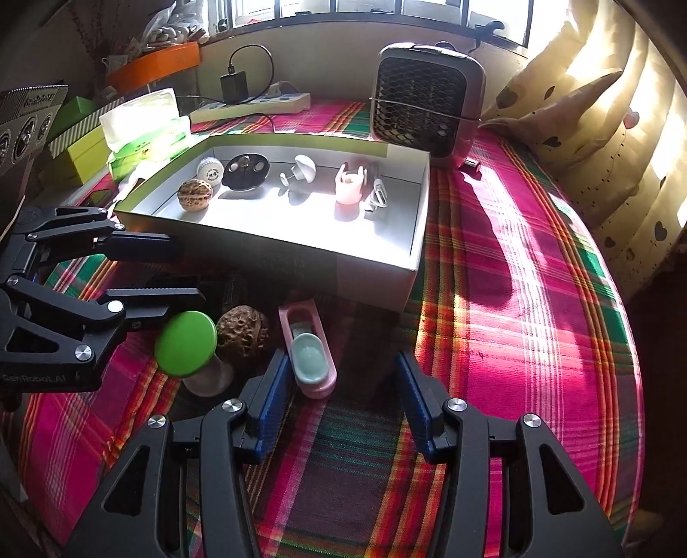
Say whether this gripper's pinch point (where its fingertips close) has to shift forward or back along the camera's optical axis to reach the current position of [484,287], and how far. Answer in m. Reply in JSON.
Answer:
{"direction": "forward", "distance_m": 0.027}

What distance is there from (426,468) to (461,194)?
0.224 metres

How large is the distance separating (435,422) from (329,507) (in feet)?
0.211

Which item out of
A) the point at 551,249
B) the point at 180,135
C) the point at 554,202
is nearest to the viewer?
the point at 551,249

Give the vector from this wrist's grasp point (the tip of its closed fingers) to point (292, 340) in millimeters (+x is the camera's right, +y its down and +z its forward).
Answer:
(-22, -14, -16)

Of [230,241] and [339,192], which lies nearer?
[230,241]

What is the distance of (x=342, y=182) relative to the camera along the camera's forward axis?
19.3 cm

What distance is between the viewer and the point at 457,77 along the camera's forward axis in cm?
16.4

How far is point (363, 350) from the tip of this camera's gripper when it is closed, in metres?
0.011

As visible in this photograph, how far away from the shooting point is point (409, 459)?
0.098m

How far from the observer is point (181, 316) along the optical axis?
0.353ft

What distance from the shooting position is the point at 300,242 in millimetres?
124

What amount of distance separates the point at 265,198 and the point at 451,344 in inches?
7.10

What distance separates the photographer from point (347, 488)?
0.090 metres

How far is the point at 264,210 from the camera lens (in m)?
0.199

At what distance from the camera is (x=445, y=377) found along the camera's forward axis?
4.79 inches

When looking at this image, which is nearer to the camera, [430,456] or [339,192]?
[430,456]

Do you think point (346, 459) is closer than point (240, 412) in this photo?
No

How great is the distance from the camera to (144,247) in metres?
0.127

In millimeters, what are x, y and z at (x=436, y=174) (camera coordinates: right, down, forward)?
(98, -117, 242)

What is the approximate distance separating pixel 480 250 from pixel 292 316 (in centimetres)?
14.4

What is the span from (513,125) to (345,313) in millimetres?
484

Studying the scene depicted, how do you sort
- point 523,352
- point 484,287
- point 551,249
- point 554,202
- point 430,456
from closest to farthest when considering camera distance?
point 430,456, point 523,352, point 484,287, point 551,249, point 554,202

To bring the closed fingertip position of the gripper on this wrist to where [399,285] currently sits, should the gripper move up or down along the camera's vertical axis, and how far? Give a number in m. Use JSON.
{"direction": "up", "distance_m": 0.038}

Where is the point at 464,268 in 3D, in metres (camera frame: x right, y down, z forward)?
(0.084, -0.013, 0.166)

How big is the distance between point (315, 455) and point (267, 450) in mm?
38

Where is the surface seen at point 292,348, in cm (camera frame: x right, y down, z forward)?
(-2.1, 2.6, 10.9)
